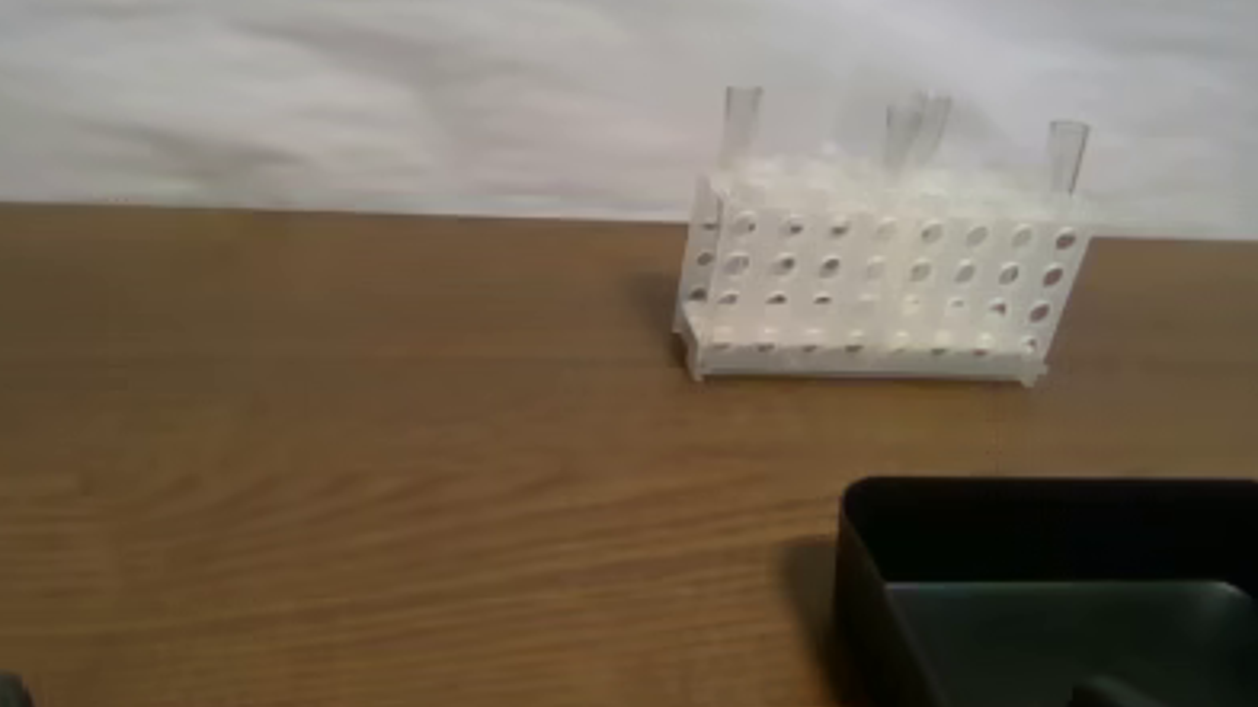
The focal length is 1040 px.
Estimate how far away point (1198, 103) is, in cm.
65.7
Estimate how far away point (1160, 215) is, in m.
0.698
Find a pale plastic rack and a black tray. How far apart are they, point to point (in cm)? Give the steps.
Pale plastic rack: at (885, 263), depth ≈ 47.3 cm
Black tray: at (1195, 590), depth ≈ 38.5 cm
Gap in the image plane ≈ 15.7 cm
Depth gap = 47.3 - 38.5 = 8.8 cm
Straight-line distance = √(gap in the image plane² + depth gap²) = √(15.7² + 8.8²) = 18.0 cm
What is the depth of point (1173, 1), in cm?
61.8
